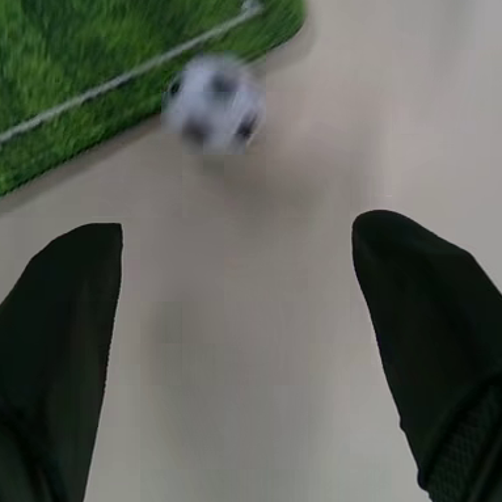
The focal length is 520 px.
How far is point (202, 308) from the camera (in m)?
0.113
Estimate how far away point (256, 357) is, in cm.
11.0
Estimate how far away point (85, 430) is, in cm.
7.5
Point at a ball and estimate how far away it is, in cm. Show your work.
Location: (214, 104)
Opposite edges: (175, 77), (257, 128)
Apparent size = sqrt((257 - 175)^2 + (128 - 77)^2) = 97 px
Real size ≈ 2.5 cm
Distance = focal length * real size / apparent size = 520 * 2.5 / 97 = 13.4 cm
